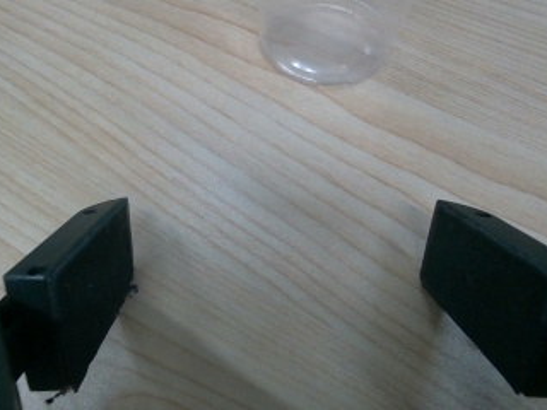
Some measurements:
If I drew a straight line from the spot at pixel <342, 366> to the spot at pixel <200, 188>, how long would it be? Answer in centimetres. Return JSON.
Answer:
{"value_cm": 6.3}
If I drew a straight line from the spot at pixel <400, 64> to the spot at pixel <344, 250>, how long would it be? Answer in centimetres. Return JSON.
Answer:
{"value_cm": 8.0}
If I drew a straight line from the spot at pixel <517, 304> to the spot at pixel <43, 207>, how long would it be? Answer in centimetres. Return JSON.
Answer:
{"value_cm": 11.9}
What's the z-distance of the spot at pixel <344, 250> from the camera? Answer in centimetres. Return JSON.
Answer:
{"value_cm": 10.7}
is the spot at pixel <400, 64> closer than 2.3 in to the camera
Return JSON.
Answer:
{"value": false}
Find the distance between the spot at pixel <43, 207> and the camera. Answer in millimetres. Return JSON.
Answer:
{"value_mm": 106}
